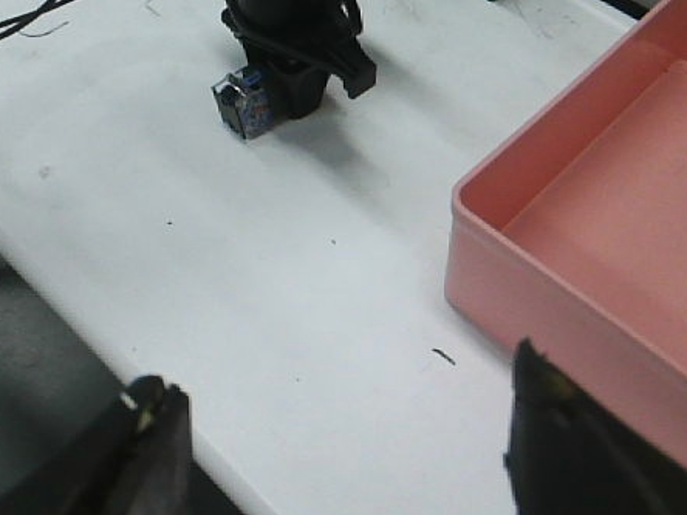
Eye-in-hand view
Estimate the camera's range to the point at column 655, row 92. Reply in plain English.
The camera sees the point at column 655, row 92 at a depth of 0.569 m.
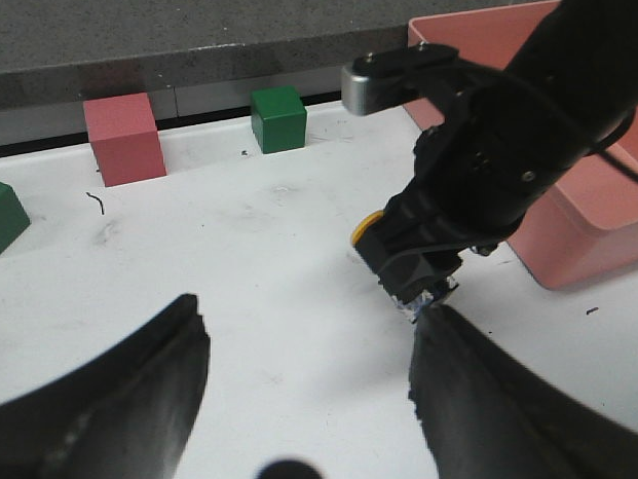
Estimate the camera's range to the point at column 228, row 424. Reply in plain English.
The camera sees the point at column 228, row 424 at a depth of 0.367 m.
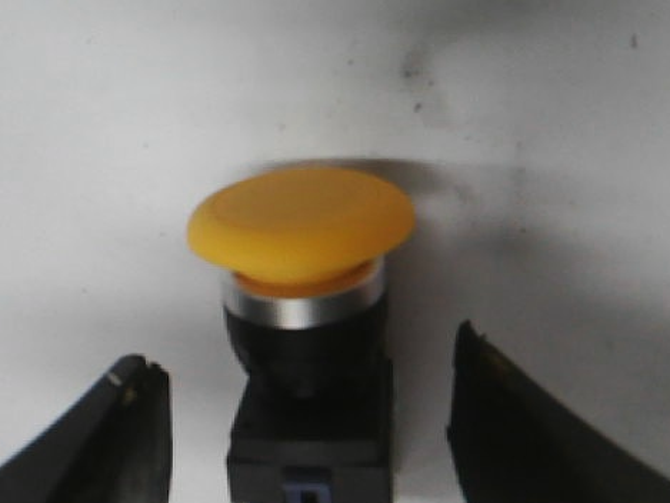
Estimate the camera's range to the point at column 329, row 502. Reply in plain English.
The camera sees the point at column 329, row 502 at a depth of 0.124 m.
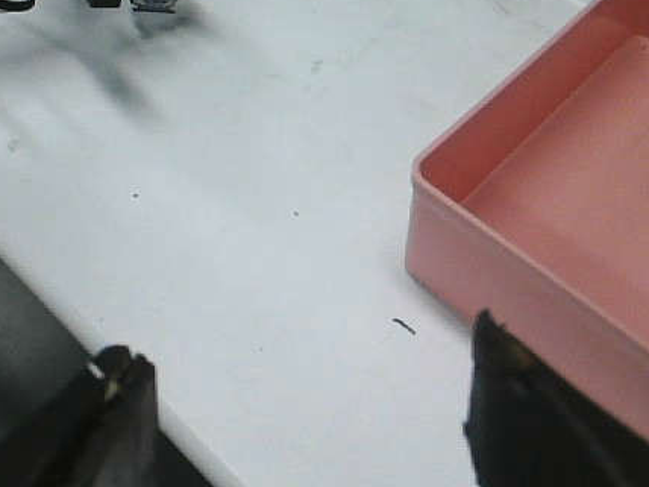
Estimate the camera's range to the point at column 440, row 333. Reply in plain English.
The camera sees the point at column 440, row 333 at a depth of 0.455 m.
